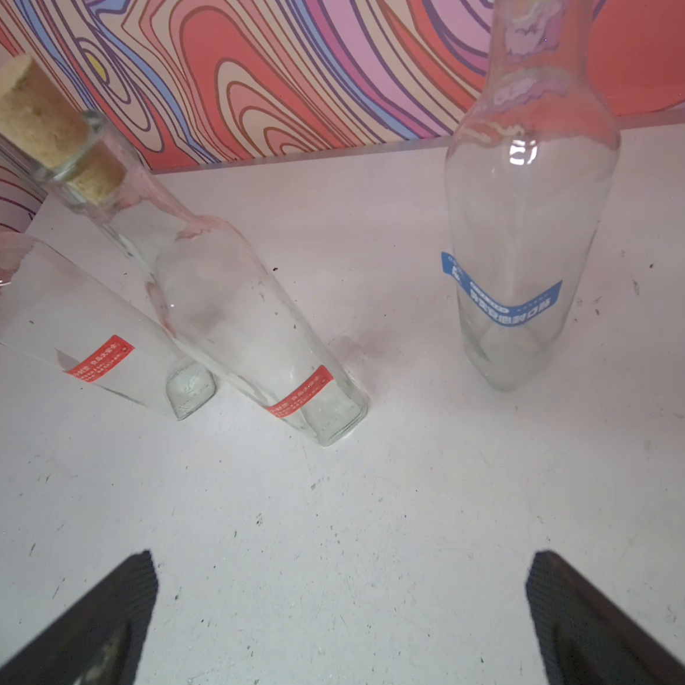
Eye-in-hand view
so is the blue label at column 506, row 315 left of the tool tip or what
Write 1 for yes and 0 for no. 0
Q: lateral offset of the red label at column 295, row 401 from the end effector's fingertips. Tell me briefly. Roughly 1.3 inches to the left for the red label at column 295, row 401.
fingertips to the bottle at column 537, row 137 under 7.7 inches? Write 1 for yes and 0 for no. 1
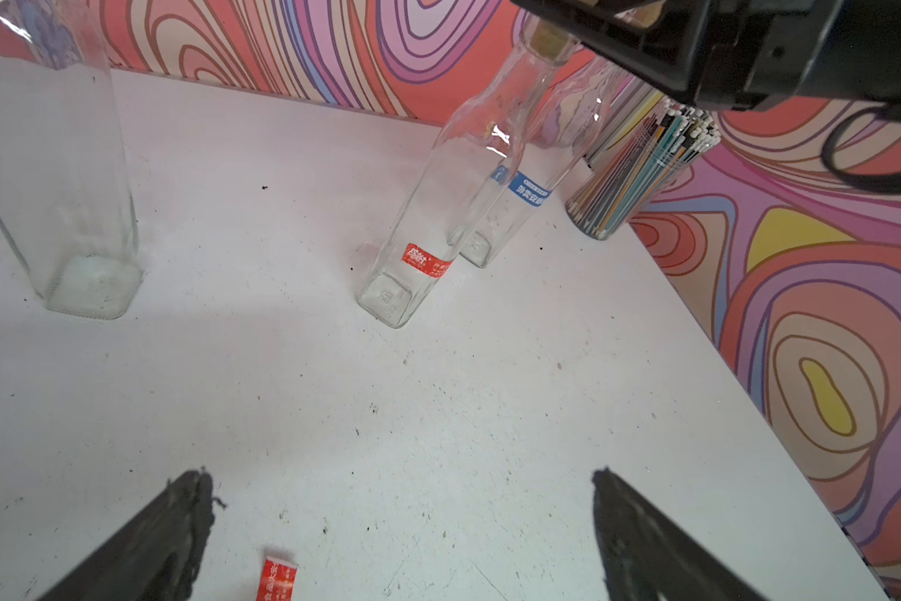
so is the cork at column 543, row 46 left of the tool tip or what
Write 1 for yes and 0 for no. 0
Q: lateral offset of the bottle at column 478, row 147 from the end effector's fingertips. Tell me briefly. Roughly 2.0 inches to the right for the bottle at column 478, row 147.
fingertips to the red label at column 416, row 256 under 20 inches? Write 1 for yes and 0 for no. 1
